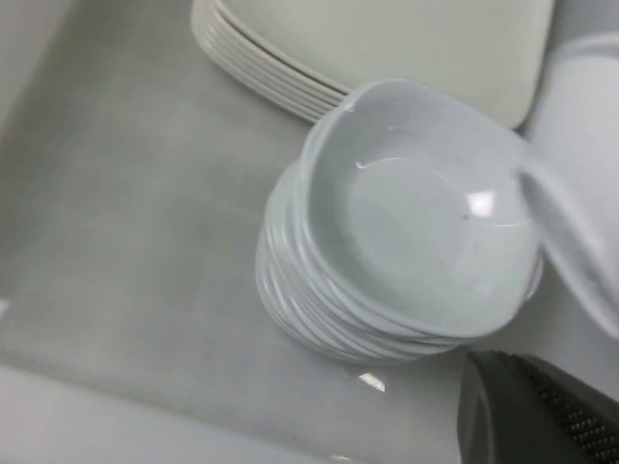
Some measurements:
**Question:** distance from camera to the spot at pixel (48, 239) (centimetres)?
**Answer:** 34.3 cm.

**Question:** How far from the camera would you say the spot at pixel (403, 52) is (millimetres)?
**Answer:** 400 mm.

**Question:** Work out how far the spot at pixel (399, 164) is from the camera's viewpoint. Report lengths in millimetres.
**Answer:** 314 mm.

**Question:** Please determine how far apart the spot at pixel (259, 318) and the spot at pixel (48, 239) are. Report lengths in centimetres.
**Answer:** 13.6 cm.

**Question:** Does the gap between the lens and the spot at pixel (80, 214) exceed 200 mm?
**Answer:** Yes.

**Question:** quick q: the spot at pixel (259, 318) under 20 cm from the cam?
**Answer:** No.

